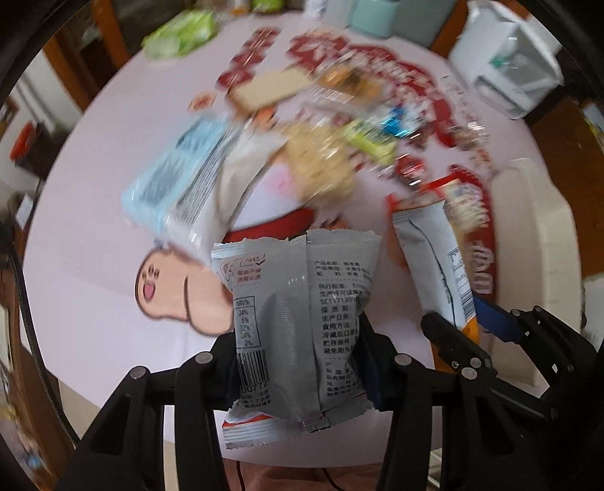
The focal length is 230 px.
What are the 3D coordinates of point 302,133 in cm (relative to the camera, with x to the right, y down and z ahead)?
(0.2, -11.7, 20.2)

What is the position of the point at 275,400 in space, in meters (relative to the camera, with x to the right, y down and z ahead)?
(-0.010, 0.058, 0.079)

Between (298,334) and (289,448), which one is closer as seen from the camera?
(298,334)

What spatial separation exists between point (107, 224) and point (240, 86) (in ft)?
0.78

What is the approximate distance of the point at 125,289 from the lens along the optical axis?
0.18 m

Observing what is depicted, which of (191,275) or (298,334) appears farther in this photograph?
(191,275)

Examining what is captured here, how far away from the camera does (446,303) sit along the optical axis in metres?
0.10

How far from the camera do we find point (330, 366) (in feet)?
0.28

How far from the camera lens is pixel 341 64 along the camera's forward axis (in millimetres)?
278

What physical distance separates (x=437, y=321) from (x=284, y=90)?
30.3 centimetres

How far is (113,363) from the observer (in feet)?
0.52

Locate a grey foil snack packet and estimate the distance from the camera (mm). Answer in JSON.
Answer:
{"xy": [298, 321], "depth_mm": 86}

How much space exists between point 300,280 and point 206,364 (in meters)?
0.05

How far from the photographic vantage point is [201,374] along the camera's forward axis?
0.07 meters

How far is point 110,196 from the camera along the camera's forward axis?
0.631 feet

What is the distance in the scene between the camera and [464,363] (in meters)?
0.07

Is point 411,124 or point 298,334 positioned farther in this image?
point 411,124

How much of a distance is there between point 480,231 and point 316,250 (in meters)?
0.27
